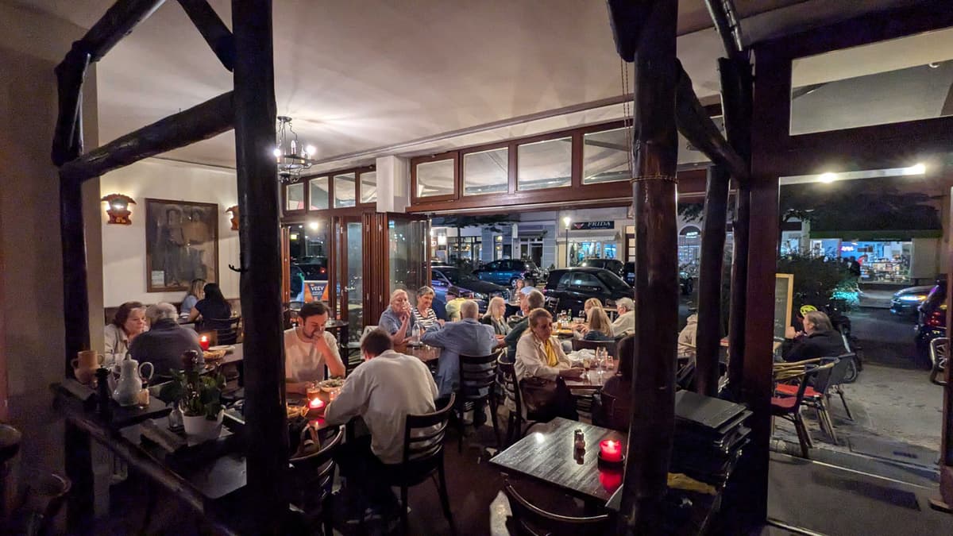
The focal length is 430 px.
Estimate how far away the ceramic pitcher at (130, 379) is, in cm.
229.5
